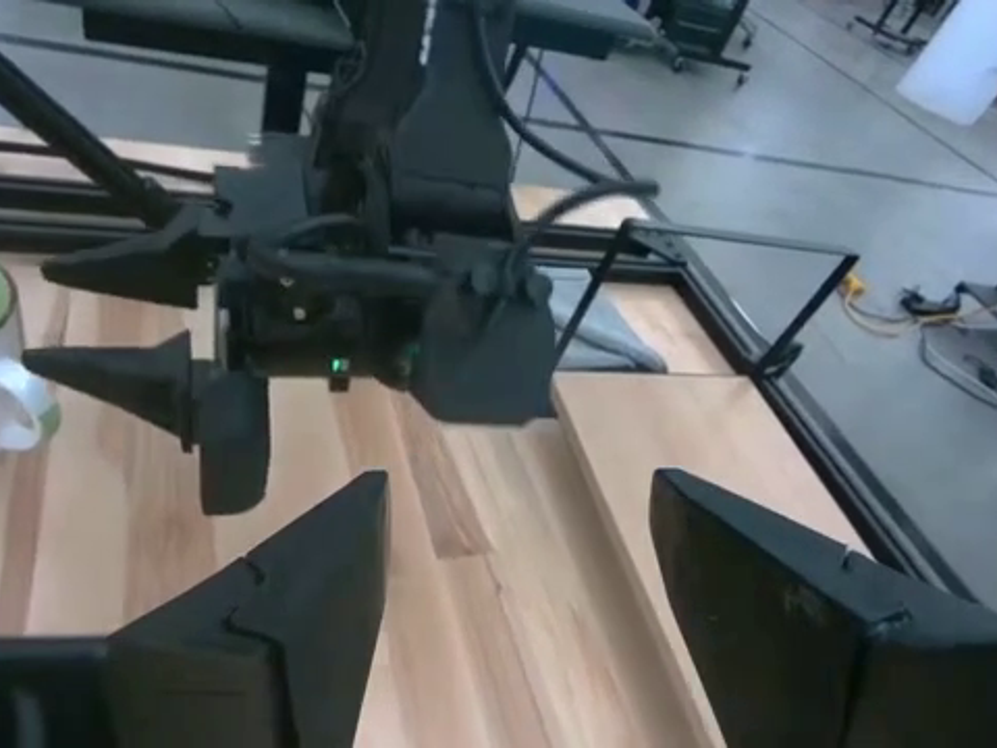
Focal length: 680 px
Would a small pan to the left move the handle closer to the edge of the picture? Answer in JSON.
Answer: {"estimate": "no"}
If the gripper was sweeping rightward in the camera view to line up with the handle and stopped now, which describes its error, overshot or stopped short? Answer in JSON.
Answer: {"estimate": "overshot"}
